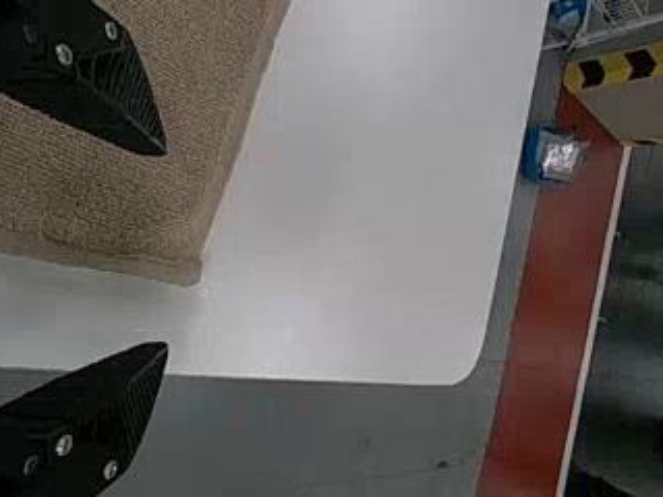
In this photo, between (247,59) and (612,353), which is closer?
(247,59)

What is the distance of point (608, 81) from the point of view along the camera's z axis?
196.7 centimetres

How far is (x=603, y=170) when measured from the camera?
97.28 inches

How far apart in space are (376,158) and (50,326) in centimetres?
20.6

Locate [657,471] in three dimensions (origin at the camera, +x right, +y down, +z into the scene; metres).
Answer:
(2.642, 1.805, 3.589)

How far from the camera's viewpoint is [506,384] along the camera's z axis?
6.608 ft

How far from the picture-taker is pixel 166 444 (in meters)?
1.097

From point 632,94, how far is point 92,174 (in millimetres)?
2446

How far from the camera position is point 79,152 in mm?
190

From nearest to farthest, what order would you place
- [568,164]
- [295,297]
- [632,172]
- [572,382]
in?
1. [295,297]
2. [568,164]
3. [572,382]
4. [632,172]

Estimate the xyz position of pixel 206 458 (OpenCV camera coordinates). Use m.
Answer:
(-0.324, 0.544, 1.162)

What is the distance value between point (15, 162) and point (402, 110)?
8.94 inches

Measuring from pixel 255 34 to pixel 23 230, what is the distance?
0.476ft

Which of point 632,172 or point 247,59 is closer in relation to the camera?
point 247,59

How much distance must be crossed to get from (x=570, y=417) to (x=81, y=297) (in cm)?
284.3

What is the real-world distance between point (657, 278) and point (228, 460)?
10.834 ft

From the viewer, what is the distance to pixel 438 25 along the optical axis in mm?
324

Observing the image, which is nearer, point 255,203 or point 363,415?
point 255,203

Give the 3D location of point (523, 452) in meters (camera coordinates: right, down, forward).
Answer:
(0.931, 0.993, 2.167)

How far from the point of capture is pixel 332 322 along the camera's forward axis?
289 millimetres

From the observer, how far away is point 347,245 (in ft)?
0.953

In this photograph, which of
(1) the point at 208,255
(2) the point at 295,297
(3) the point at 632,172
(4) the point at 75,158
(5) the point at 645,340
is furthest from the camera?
(5) the point at 645,340

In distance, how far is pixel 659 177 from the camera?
3038 mm
